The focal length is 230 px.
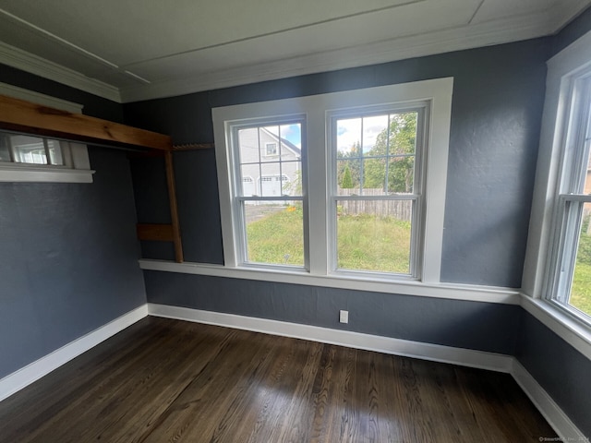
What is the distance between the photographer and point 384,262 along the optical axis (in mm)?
2002

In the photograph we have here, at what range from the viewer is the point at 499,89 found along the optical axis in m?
1.54

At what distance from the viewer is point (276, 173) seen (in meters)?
2.15

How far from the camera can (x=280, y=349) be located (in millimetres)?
2100

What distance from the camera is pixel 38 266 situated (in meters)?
1.86

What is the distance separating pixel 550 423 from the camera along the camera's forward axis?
1.36 m

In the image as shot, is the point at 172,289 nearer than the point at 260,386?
No

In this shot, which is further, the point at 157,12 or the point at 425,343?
the point at 425,343

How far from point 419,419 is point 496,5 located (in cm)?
245

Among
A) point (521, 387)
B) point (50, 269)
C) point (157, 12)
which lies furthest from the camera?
point (50, 269)

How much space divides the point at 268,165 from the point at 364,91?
0.98 meters

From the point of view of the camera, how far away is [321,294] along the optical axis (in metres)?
2.13

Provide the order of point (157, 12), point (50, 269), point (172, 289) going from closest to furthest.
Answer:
point (157, 12), point (50, 269), point (172, 289)

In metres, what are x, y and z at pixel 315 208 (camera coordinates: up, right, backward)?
(0.11, 0.17, -2.01)

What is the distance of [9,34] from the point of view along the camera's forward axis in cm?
150

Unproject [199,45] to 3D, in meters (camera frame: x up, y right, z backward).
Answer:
(1.25, -0.68, -1.66)

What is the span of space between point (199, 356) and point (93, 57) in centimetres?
253

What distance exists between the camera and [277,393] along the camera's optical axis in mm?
1646

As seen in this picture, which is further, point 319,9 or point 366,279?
point 366,279

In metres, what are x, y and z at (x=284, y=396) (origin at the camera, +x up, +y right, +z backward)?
(-1.21, -0.07, -1.62)

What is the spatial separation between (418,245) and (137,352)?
2.64m

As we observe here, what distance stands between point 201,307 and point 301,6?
8.82ft

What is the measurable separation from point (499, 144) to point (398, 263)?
109 centimetres
